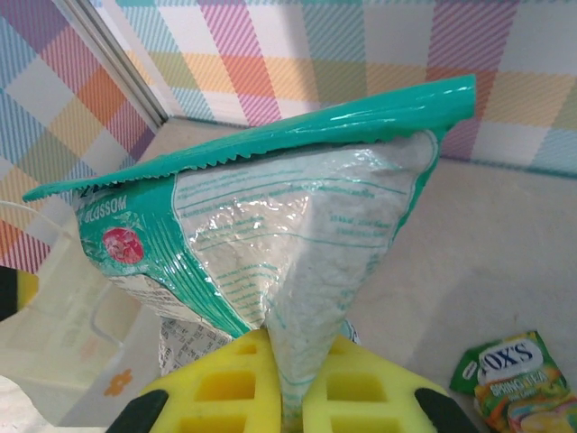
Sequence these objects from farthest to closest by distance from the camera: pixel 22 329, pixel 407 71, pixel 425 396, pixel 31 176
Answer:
pixel 31 176, pixel 407 71, pixel 22 329, pixel 425 396

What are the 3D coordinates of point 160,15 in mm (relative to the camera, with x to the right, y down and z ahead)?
(-211, -346, 601)

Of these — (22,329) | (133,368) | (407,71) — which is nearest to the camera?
(133,368)

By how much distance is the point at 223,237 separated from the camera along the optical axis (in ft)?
0.254

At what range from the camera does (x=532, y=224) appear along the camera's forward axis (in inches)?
20.23

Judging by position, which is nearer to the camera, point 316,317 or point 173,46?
point 316,317

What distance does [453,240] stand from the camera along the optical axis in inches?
20.85

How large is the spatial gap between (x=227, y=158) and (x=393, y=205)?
34mm

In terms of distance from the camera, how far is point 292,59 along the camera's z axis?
57.3cm

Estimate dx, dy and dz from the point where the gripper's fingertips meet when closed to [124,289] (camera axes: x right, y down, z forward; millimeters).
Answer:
(-53, -12, 20)

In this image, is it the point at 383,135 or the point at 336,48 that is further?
the point at 336,48

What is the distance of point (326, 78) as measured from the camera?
0.580 meters

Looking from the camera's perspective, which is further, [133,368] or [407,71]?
[407,71]

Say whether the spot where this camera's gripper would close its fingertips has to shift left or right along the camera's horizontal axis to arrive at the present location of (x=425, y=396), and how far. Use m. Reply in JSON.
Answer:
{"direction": "right", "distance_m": 0.023}

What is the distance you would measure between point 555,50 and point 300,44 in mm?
329

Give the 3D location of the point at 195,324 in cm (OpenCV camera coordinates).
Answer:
(-3.2, 3.9, 12.8)

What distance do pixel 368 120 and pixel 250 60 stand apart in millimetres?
612

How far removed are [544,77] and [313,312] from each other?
0.535 m

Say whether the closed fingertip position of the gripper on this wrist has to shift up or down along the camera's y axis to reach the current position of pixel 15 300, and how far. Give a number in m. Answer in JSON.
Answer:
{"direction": "down", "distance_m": 0.034}

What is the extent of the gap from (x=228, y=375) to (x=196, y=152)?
0.155ft

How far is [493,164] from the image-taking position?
59.0cm

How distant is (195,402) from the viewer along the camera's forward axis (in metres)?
0.060

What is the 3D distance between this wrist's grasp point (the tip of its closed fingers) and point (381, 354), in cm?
43.0

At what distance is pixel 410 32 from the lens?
0.461 metres

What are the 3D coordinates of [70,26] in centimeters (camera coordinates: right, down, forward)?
(-39.3, -35.2, 64.6)

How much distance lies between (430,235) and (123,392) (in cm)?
45.1

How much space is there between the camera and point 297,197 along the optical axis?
0.214 ft
